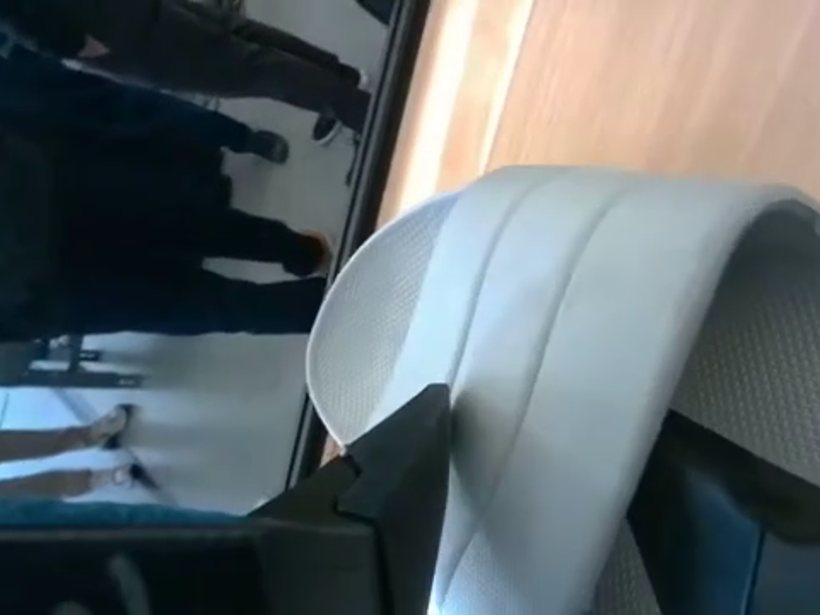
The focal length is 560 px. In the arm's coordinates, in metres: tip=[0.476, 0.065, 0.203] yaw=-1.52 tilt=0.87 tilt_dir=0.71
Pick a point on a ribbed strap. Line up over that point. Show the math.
Ribbed strap: pixel (511, 325)
Where the gripper would land: (532, 409)
Gap right in the picture ~ 0.007 m (measured parallel to the ground, though from here the point appears left of the landing spot)
Gap up in the picture ~ 0.013 m
Picture right, in the arm's axes = (cos(yaw), sin(yaw)) = (cos(-1.52), sin(-1.52)) = (0.051, -0.999)
Picture up, in the arm's axes = (-sin(yaw), cos(yaw)) = (0.999, 0.051)
Move = gap right * picture right + gap up * picture up = 0.007 * (0.051, -0.999) + 0.013 * (0.999, 0.051) = (0.013, -0.006) m
New position = tip + move = (0.476, 0.065) + (0.013, -0.006) = (0.489, 0.059) m
Length of the move = sqrt(0.013**2 + (-0.006)**2) = 0.014 m
Lined up before moving (within 0.02 m)? 0.014 < 0.02, so yes
